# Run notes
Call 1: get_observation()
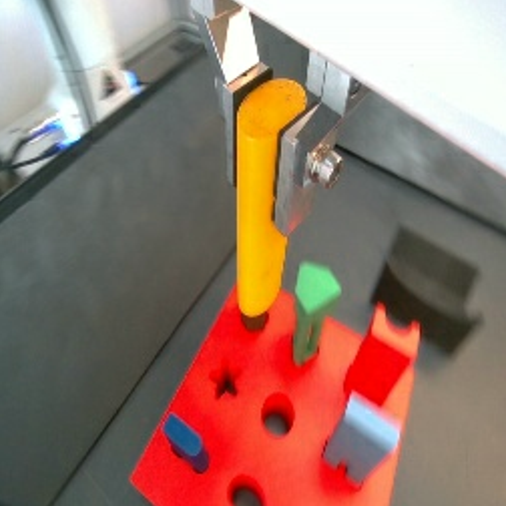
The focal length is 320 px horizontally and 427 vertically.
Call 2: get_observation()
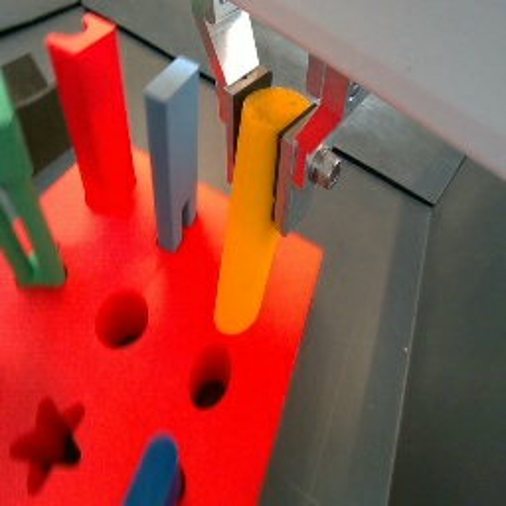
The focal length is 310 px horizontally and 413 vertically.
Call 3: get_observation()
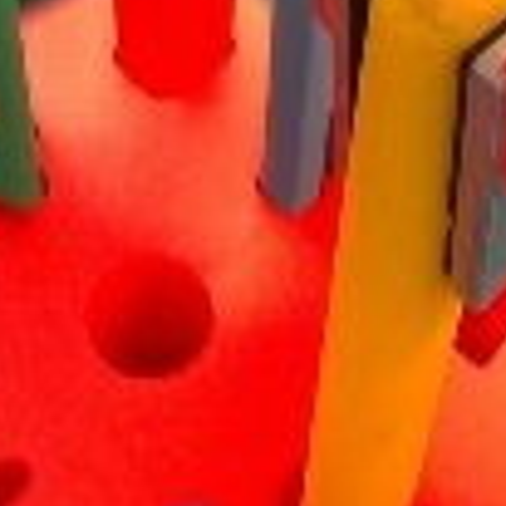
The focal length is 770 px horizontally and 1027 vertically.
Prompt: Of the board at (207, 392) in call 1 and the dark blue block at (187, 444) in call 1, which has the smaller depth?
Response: the dark blue block

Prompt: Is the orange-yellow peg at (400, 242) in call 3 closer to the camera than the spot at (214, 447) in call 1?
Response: yes

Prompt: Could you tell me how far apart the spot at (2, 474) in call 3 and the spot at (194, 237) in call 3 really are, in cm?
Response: around 7.8 cm

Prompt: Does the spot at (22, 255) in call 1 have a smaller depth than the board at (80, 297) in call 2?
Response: no

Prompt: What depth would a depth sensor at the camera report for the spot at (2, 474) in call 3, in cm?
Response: around 20.1 cm

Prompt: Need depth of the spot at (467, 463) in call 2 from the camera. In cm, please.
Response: around 19.0 cm

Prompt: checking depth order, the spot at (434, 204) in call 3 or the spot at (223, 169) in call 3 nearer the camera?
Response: the spot at (434, 204) in call 3

